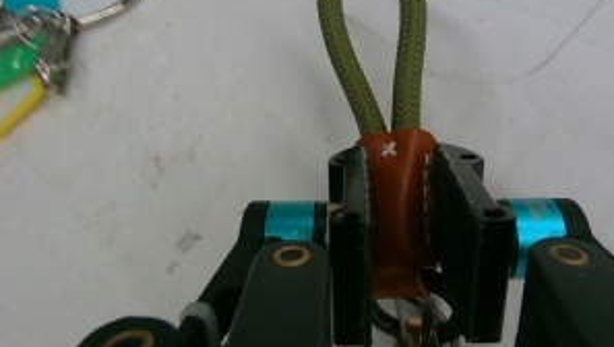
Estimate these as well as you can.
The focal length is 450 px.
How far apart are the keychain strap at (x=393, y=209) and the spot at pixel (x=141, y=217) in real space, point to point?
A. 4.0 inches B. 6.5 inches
A. 4.0 inches
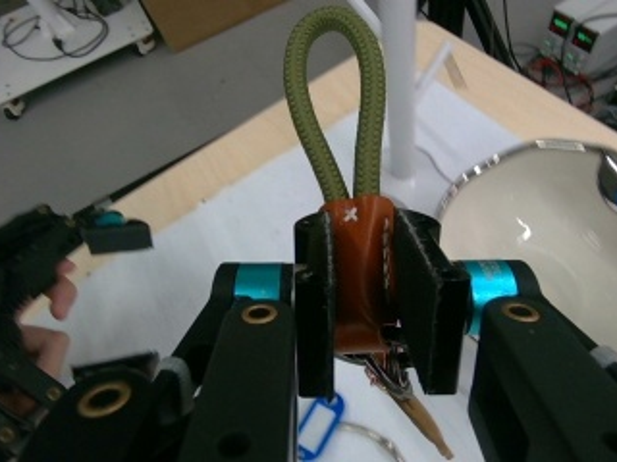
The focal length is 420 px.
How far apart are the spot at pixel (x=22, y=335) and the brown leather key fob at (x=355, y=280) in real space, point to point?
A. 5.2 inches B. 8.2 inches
B. 8.2 inches
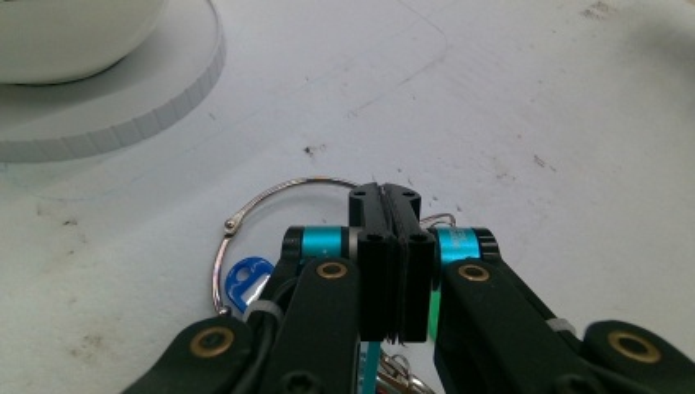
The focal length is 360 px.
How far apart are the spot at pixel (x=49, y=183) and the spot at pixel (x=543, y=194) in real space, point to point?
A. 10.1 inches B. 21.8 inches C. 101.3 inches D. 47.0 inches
A. 10.1 inches
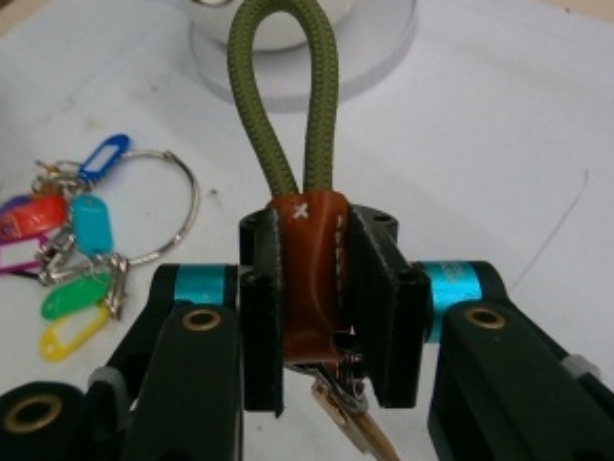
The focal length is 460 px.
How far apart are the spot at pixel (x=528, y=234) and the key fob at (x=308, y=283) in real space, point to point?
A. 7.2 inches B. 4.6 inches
A. 7.2 inches
